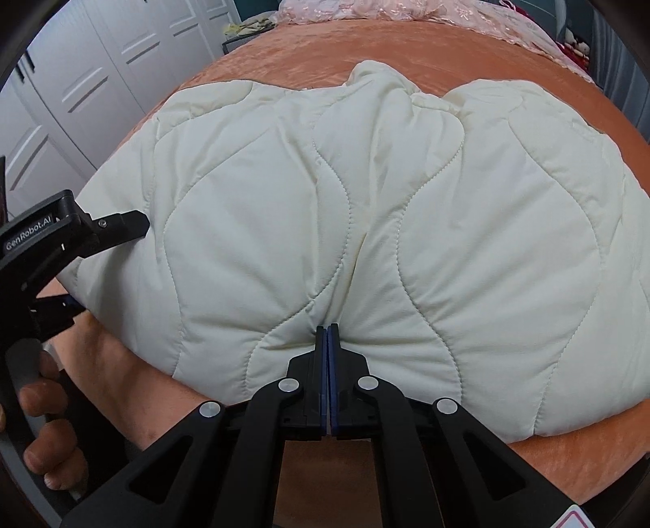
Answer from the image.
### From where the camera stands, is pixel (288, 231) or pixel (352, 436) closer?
Measured from the camera, the closer of pixel (288, 231) and pixel (352, 436) is pixel (352, 436).

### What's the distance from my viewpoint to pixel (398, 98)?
Pixel (398, 98) has a depth from the camera of 0.136 metres.

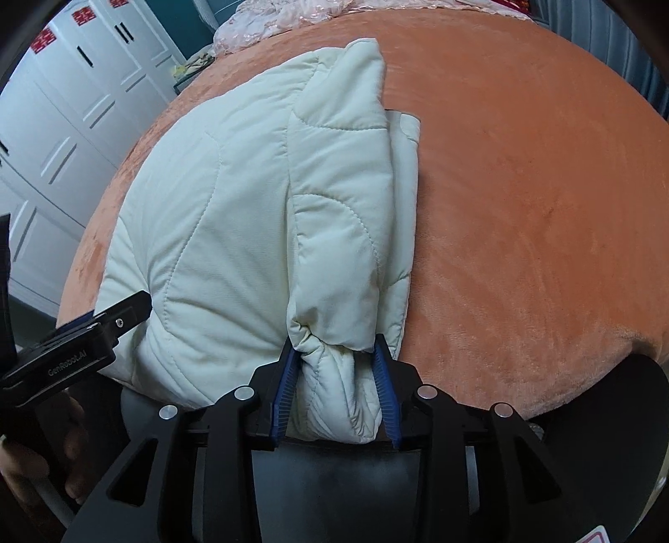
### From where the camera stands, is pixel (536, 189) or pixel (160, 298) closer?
Measured from the camera, the closer of pixel (536, 189) and pixel (160, 298) is pixel (160, 298).

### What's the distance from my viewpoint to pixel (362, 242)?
Pixel (362, 242) has a depth from the camera of 0.103 metres.

